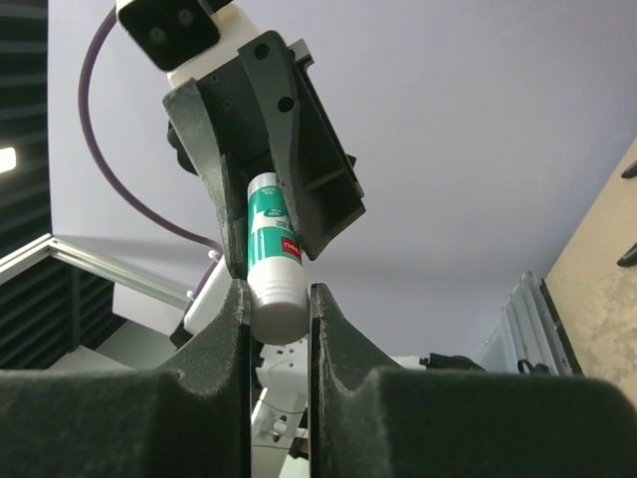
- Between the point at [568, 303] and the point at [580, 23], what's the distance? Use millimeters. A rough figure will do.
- Around 349 mm.
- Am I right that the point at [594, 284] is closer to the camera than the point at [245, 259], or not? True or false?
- False.
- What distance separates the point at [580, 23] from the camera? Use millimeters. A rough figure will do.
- Around 556 mm.
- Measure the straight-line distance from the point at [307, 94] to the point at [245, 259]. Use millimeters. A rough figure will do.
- Around 98 mm.
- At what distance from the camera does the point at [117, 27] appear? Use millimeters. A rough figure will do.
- Around 686 mm.
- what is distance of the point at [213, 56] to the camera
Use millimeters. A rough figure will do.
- Around 238 mm.
